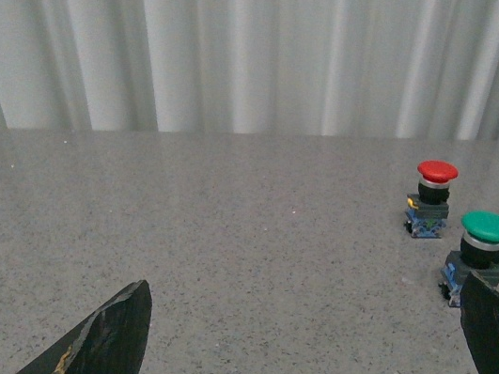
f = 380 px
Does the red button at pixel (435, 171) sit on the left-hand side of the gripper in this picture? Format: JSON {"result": false}
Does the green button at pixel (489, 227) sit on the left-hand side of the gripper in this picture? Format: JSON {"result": false}
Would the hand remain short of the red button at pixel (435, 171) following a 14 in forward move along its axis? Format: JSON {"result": false}
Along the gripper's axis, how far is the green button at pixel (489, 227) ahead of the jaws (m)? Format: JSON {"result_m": 0.155}
